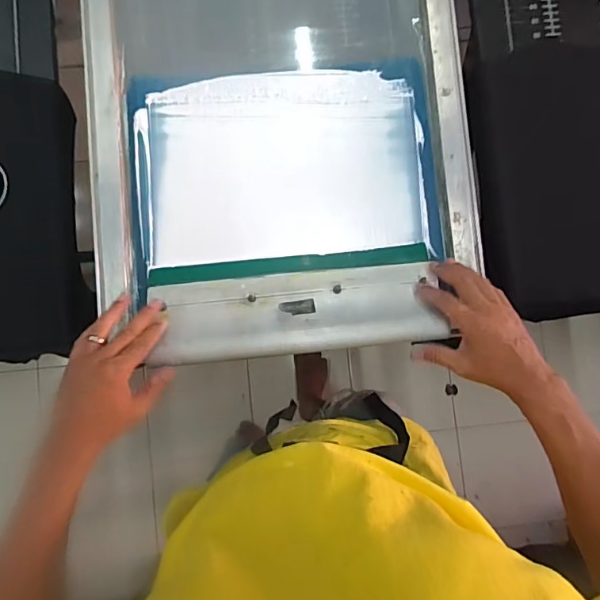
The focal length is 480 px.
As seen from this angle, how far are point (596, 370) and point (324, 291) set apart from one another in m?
1.190

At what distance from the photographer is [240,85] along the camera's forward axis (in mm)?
611

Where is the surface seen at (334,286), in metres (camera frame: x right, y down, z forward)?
(0.041, -0.016, 0.568)

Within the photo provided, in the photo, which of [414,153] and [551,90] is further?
[551,90]

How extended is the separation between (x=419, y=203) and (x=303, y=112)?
0.190m

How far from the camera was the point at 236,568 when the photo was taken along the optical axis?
12.21 inches

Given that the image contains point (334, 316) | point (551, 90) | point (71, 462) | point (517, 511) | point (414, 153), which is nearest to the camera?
point (71, 462)

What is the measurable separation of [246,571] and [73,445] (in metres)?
0.227

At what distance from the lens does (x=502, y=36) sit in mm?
641

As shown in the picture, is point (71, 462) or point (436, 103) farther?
point (436, 103)

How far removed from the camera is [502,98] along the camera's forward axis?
25.29 inches

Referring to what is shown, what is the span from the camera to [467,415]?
134.5 centimetres

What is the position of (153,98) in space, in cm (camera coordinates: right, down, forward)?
(-18.7, -25.6, 60.6)

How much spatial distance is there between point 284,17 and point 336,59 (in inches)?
3.45

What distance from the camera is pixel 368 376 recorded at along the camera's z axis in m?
1.343

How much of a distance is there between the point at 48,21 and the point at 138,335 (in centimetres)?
43.7

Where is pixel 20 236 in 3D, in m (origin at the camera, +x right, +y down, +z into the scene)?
(-0.343, -0.078, 0.580)

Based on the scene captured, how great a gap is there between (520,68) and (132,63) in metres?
0.508

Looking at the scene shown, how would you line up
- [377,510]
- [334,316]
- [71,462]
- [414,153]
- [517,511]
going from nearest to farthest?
[377,510]
[71,462]
[334,316]
[414,153]
[517,511]

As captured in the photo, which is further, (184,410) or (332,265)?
(184,410)

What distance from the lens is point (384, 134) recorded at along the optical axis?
2.043 feet

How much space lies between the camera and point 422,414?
4.416ft

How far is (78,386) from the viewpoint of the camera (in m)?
0.462
